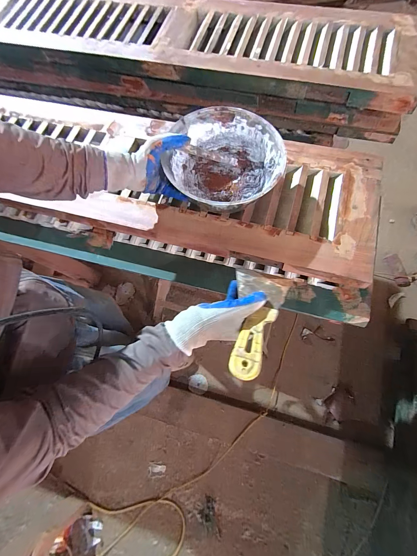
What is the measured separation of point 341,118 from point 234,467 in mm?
1288

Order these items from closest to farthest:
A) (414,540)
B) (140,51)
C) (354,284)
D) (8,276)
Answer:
1. (8,276)
2. (354,284)
3. (140,51)
4. (414,540)

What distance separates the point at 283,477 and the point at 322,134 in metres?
1.24

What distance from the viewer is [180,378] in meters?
1.20

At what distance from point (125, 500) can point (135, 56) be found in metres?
1.53

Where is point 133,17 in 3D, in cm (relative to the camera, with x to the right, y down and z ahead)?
(-21.2, -75.5, 76.8)

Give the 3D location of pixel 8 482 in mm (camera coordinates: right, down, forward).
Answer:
(-178, 184, 242)

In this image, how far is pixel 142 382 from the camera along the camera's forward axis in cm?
33.8

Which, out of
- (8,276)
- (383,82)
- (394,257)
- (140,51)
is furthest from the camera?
(394,257)

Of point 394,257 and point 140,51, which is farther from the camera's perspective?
point 394,257

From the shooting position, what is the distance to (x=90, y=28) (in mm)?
807

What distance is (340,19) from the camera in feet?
2.05

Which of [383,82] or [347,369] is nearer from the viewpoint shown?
[383,82]

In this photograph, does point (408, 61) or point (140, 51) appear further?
point (140, 51)

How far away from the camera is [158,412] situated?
3.658ft

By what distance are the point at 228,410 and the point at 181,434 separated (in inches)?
9.16

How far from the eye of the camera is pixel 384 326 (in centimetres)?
109.8

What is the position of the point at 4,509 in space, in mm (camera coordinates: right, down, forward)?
(-853, 981, 1141)

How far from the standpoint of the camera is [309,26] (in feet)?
2.10

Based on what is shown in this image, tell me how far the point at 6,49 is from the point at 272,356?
1401 millimetres

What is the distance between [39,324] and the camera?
377mm

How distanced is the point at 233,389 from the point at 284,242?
90.6cm

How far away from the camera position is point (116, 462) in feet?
3.65
